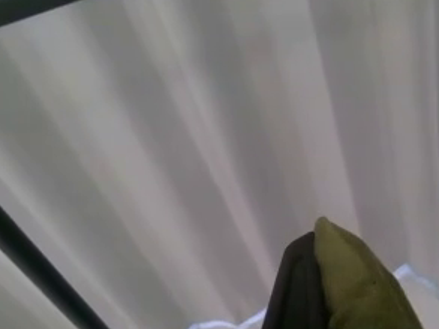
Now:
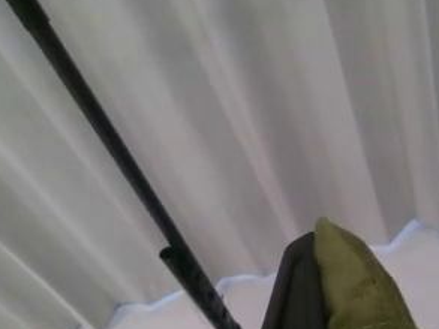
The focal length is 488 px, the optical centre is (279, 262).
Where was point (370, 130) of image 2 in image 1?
[364, 178]
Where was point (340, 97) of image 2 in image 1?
[332, 143]
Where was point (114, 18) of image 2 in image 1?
[64, 47]
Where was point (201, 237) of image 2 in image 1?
[169, 285]
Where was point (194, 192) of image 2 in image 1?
[160, 239]
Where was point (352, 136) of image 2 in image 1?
[344, 184]
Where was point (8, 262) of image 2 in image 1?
out of view
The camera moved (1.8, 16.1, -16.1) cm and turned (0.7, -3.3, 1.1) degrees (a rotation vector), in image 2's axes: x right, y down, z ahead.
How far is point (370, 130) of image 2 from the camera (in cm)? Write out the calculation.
Same point in image 1: (364, 178)
Lens distortion: small
Without the rotation = (364, 178) rotated by (-0.7, 3.3, -1.1) degrees = (391, 181)
Parallax in y = 181 - 130 = 51 px
Pixels from centre = 181 - 262 = -81 px
Depth = (focal length · move down - pixels from centre · move ahead) / parallax = (488 · 16.1 - (-81) · (-16.1)) / 51 = (7856.8 - 1304.1) / 51 = 6552.7 / 51 = 128.5 cm
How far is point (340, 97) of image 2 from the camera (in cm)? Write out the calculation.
Same point in image 1: (332, 143)
Lens distortion: small
Without the rotation = (332, 143) rotated by (-0.7, 3.3, -1.1) degrees = (358, 147)
Parallax in y = 147 - 97 = 50 px
Pixels from centre = 147 - 262 = -115 px
Depth = (focal length · move down - pixels from centre · move ahead) / parallax = (488 · 16.1 - (-115) · (-16.1)) / 50 = (7856.8 - 1851.5) / 50 = 6005.3 / 50 = 120.1 cm
